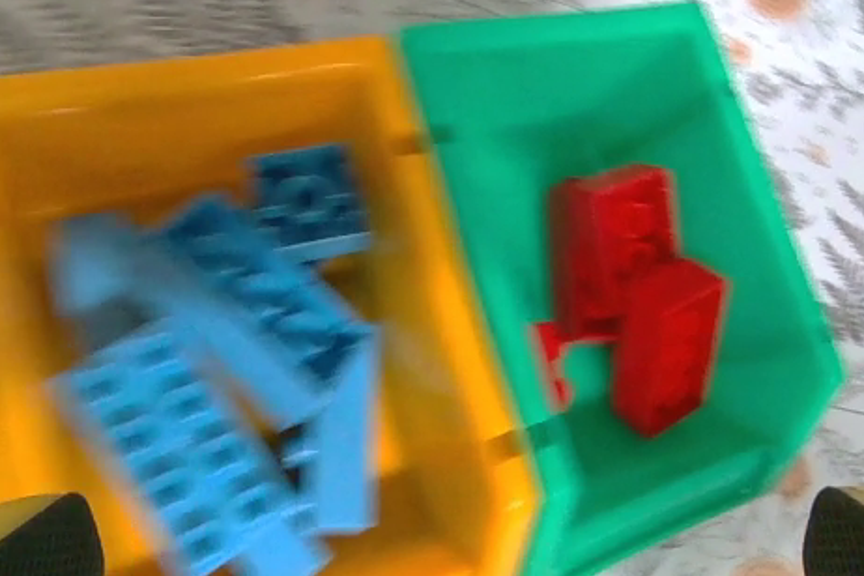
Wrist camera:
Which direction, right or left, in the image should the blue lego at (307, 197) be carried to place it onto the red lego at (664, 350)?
Right.
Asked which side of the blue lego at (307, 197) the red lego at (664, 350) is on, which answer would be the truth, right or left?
Right.
